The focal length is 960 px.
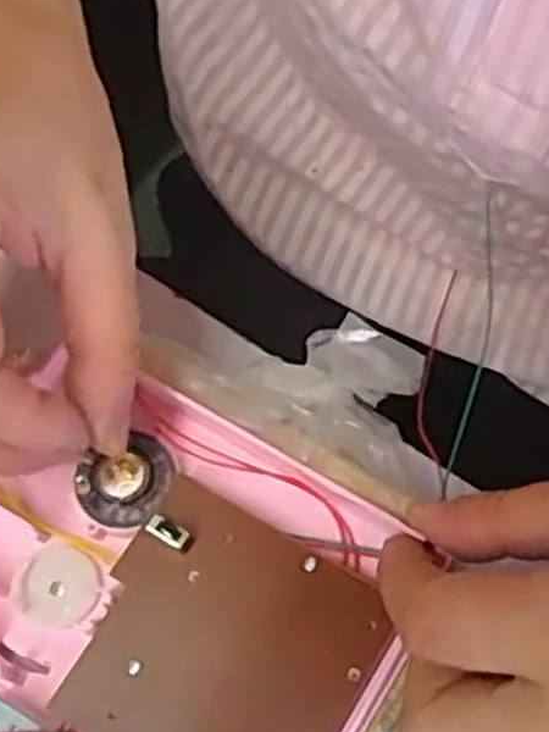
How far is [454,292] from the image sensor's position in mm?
374

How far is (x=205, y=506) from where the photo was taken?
27.0 centimetres

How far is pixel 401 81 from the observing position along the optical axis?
26.3 cm

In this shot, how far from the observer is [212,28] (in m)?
0.35

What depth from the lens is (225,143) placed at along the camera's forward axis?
1.195 ft

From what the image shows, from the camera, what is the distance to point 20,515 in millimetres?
278

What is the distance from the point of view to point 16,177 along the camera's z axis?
22.4 cm

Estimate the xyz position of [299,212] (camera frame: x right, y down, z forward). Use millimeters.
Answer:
(10, -58, 375)

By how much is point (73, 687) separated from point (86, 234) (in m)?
0.12

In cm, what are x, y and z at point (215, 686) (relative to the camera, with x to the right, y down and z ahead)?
(-1.5, 8.5, 25.2)

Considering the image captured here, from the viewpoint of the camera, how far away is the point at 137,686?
9.91 inches

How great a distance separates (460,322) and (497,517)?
131 millimetres

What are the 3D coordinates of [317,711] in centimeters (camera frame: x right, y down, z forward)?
(1.2, 9.1, 24.6)

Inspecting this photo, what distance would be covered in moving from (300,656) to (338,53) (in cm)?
16.9

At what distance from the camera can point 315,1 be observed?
0.27 metres

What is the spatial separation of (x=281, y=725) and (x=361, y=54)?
18.2 cm
